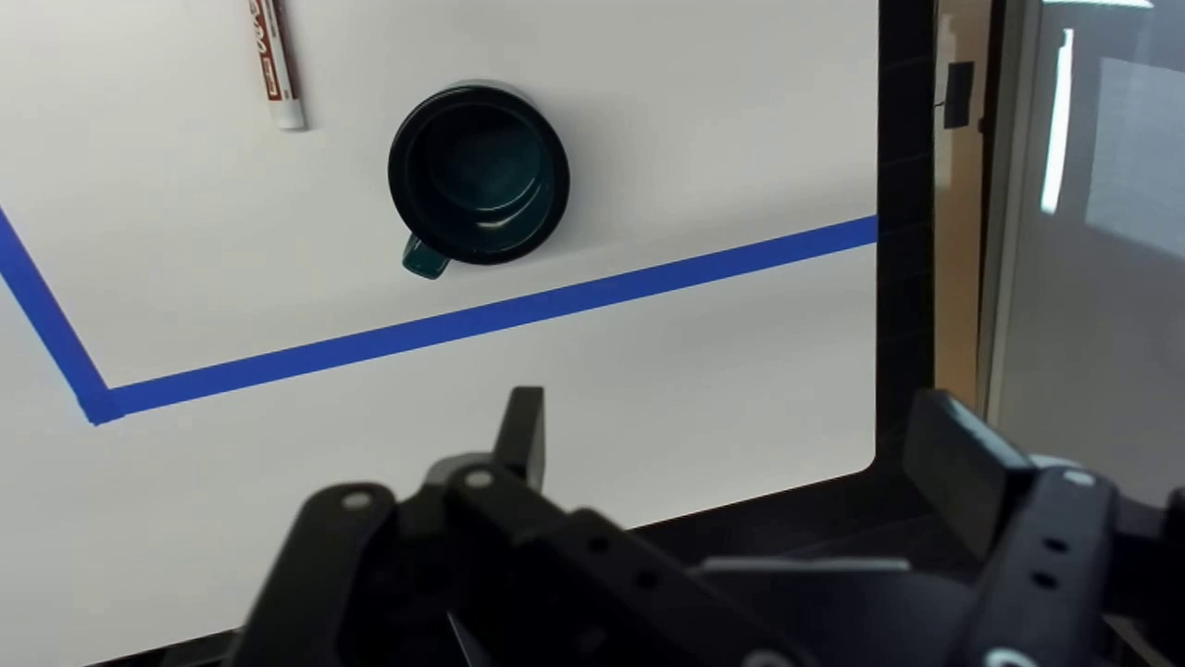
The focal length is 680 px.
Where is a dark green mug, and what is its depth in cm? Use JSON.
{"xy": [479, 177], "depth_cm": 47.1}
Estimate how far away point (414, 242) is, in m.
0.427
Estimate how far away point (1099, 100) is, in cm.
109.8
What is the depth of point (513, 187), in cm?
47.5
